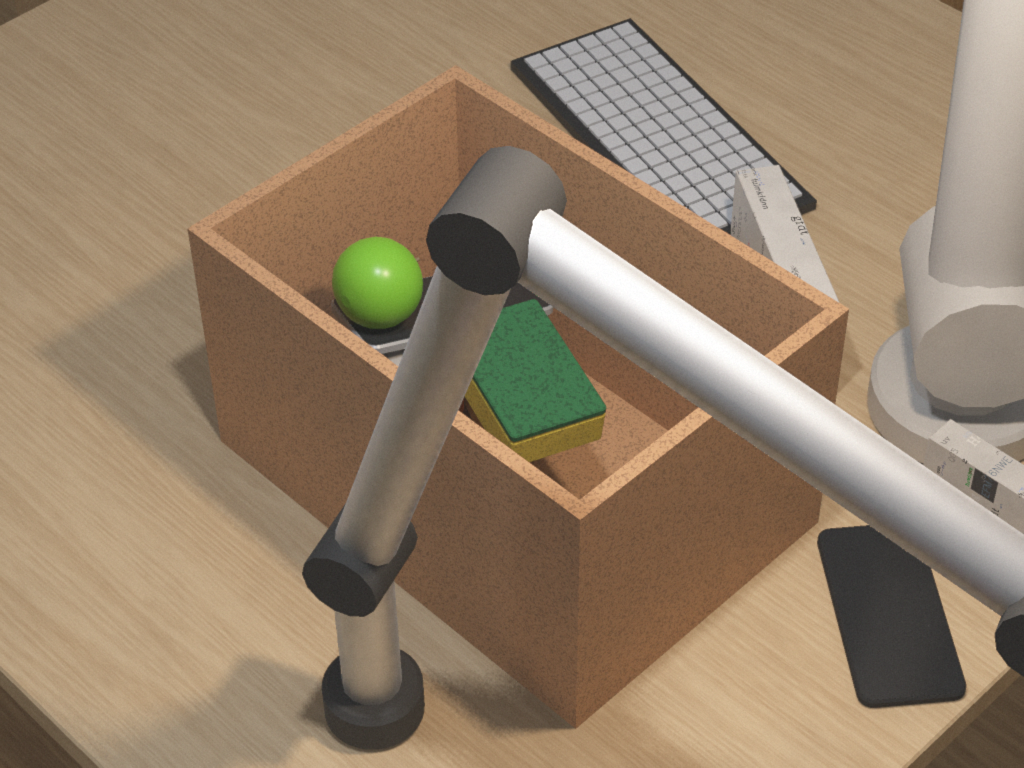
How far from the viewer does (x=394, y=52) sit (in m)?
1.99

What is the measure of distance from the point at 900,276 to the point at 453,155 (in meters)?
0.40

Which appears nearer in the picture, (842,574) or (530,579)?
(530,579)

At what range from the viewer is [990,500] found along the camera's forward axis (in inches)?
60.37

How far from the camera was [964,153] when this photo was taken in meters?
1.45

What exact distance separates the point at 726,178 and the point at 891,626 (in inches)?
19.06

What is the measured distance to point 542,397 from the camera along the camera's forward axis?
58.50 inches

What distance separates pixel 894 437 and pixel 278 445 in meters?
0.47

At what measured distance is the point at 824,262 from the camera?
5.840 feet

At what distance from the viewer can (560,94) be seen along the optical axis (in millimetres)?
1913

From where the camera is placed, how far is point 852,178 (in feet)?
6.08

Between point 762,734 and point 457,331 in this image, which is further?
point 762,734

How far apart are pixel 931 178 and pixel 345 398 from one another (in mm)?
656

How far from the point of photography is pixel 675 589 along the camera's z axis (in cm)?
145.6

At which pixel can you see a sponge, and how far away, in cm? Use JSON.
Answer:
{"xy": [534, 387], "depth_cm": 149.2}

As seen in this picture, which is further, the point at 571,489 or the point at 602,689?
the point at 571,489

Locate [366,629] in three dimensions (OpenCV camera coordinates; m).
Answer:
(-0.094, 0.158, 1.369)

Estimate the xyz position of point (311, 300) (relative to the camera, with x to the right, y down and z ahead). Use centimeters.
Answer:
(-15.2, -6.3, 161.5)
